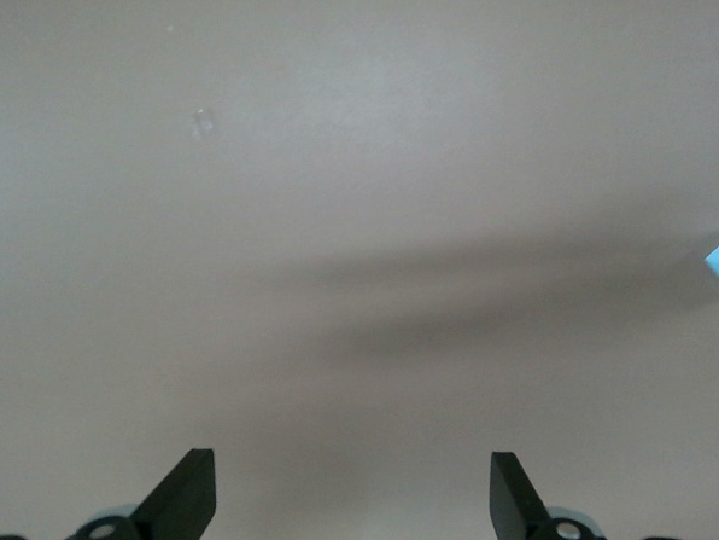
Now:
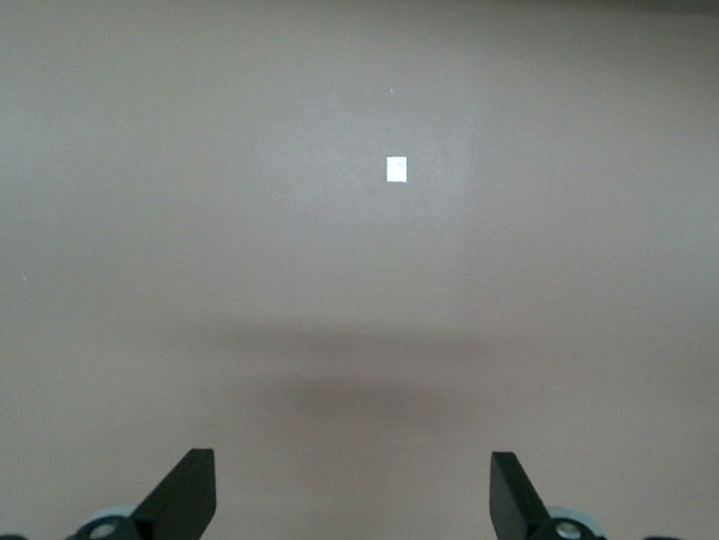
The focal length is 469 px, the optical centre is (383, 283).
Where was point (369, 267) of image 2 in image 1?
[211, 247]
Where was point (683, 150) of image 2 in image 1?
[551, 21]
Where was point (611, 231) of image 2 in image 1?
[480, 145]
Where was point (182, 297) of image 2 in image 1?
[27, 320]
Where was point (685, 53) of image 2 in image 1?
out of view
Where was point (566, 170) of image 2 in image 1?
[408, 82]
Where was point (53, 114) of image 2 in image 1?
out of view
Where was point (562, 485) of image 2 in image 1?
[487, 438]
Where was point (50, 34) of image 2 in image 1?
out of view
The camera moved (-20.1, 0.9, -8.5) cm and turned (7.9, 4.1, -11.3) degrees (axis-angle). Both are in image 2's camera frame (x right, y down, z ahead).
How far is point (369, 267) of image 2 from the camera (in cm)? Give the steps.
Match in image 1: (211, 247)
Lens distortion: small
Without the rotation = (211, 247) rotated by (-7.9, -4.1, 11.3) degrees = (178, 274)
Shift in x = 178 − 369 = -191 px
Pixels from centre = 178 − 383 = -205 px
Depth = (focal length × move right − pixels from centre × move ahead) ÷ shift = (469 × (-20.1) − (-205) × (-8.5)) ÷ (-191) = (-9426.9 − 1742.5) ÷ (-191) = -11169.4 ÷ (-191) = 58.5 cm
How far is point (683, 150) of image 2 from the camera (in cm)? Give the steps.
Match in image 1: (551, 21)
Lens distortion: small
Without the rotation = (551, 21) rotated by (-7.9, -4.1, 11.3) degrees = (543, 136)
Shift in x = 543 − 683 = -140 px
Pixels from centre = 543 − 383 = 160 px
Depth = (focal length × move right − pixels from centre × move ahead) ÷ shift = (469 × (-20.1) − 160 × (-8.5)) ÷ (-140) = (-9426.9 − (-1360)) ÷ (-140) = -8066.9 ÷ (-140) = 57.6 cm
